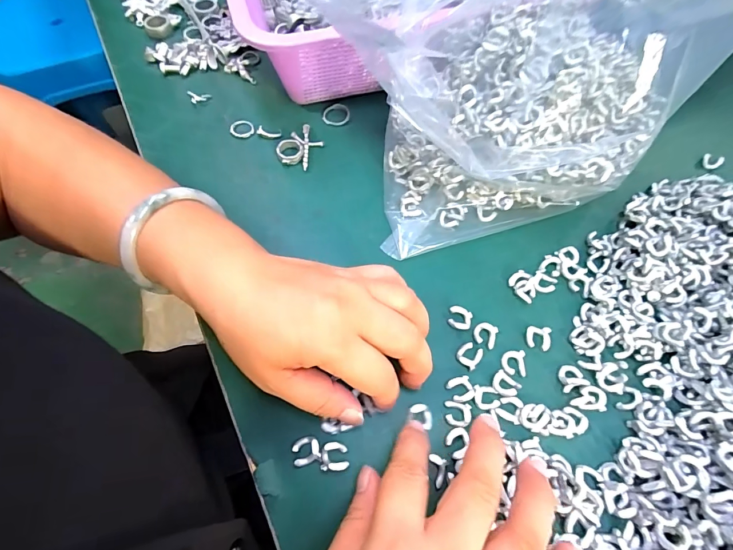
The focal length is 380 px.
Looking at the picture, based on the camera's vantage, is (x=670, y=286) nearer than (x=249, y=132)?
Yes

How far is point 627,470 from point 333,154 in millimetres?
298

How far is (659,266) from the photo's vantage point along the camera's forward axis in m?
0.26

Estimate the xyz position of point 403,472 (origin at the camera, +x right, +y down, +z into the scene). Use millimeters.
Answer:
(18, 95, 182)

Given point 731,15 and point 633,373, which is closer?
point 633,373

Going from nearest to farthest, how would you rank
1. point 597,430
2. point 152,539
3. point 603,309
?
point 152,539
point 597,430
point 603,309

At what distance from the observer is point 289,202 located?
0.30 m

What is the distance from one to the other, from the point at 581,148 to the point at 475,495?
0.23 m

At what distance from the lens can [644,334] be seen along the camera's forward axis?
0.805 ft

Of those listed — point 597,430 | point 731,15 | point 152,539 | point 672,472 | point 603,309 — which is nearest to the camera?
point 152,539

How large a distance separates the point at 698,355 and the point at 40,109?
1.421 ft

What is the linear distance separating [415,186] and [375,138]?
66 millimetres

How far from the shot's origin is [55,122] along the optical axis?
23.3cm

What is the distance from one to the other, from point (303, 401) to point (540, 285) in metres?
0.18

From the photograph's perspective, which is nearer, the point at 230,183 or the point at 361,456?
the point at 361,456

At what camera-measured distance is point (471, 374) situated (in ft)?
0.79

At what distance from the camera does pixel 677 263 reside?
257mm

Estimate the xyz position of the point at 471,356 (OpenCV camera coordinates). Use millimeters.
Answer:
(68, 53, 244)

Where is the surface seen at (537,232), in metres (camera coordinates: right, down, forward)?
(0.130, -0.032, 0.286)

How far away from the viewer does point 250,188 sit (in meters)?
0.31

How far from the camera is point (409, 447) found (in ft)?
0.64

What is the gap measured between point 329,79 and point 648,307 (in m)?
0.30

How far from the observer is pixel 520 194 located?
0.29 metres
